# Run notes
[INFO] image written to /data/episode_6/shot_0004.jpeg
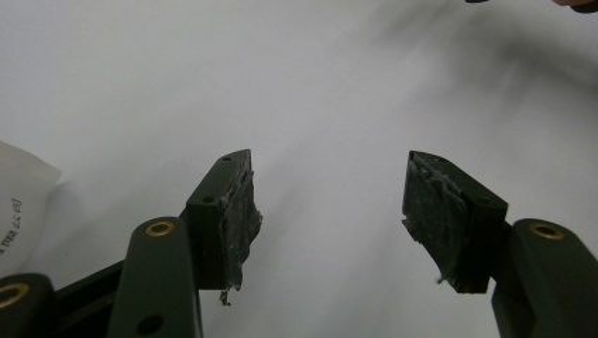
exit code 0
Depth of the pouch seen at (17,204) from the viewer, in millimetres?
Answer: 108
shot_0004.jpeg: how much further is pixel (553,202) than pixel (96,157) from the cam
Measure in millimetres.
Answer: 57
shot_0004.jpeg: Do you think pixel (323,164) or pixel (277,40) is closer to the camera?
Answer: pixel (323,164)
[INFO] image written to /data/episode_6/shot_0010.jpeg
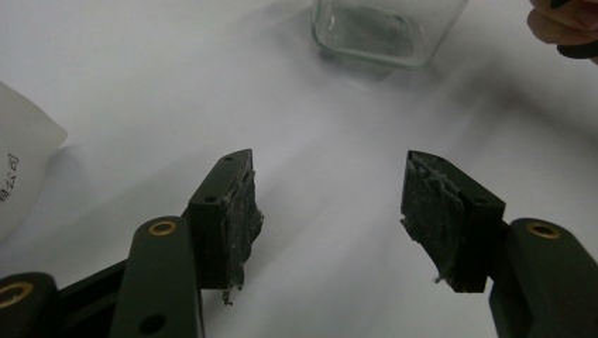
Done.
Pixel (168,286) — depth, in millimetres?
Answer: 52
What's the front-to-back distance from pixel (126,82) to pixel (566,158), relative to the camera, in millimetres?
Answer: 70
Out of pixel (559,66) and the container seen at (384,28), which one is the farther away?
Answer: pixel (559,66)
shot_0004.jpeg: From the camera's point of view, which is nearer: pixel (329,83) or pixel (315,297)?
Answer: pixel (315,297)
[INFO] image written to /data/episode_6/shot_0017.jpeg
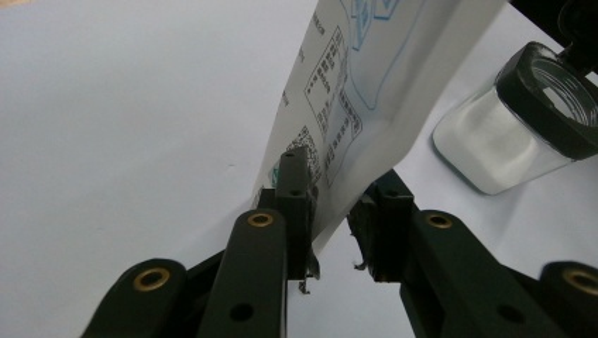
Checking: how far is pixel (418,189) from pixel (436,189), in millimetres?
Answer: 18
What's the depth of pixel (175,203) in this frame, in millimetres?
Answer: 163
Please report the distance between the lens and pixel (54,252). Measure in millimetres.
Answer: 136
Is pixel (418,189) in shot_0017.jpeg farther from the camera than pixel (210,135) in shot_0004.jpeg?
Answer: Yes.
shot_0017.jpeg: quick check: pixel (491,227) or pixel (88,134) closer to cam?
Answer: pixel (88,134)
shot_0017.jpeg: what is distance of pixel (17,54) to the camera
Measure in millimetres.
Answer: 173
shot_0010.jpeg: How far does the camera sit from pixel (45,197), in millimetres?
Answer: 110
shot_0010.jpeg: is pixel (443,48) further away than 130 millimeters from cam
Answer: Yes.
